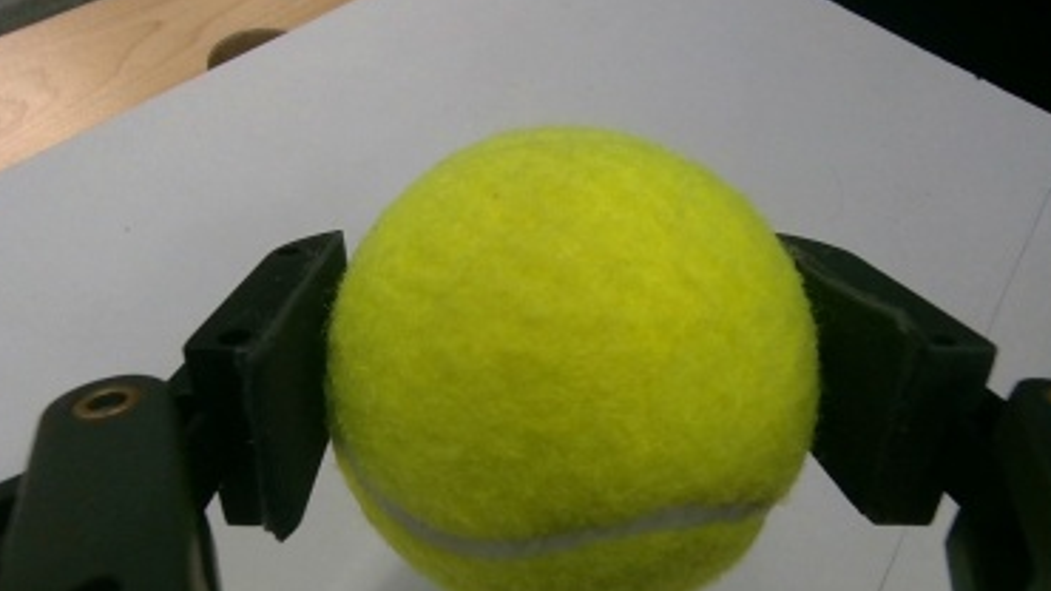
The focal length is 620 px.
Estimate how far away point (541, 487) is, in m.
0.072
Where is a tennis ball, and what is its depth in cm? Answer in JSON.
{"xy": [569, 382], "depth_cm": 7.0}
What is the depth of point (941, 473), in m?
0.080
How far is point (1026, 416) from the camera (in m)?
0.069
